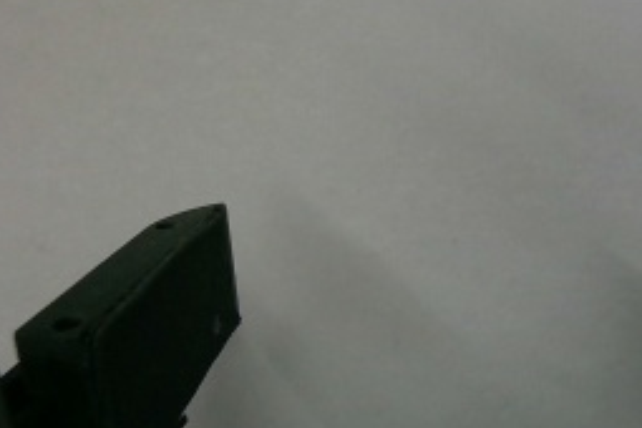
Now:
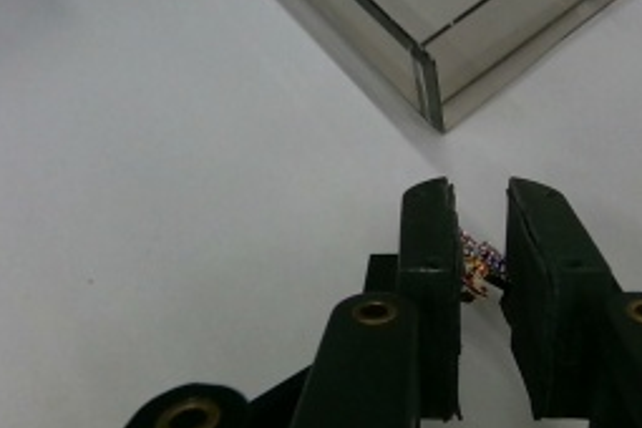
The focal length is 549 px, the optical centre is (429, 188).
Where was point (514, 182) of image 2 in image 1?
on the gripper
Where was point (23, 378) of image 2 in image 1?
out of view
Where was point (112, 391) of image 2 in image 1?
out of view
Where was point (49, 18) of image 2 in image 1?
out of view
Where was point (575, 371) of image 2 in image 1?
on the gripper
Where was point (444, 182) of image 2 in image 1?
on the gripper
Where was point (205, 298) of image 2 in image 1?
out of view
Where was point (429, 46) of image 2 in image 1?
out of view
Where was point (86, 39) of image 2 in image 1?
out of view
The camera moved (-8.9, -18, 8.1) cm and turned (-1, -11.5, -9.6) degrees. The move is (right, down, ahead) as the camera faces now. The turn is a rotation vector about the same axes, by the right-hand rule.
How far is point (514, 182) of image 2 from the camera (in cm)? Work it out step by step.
In image 1: it moves with the camera, so can't triangulate
Depth by eye ≈ 9.8 cm
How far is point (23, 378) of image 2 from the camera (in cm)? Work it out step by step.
In image 1: out of view, so can't triangulate
Depth by eye ≈ 11.9 cm
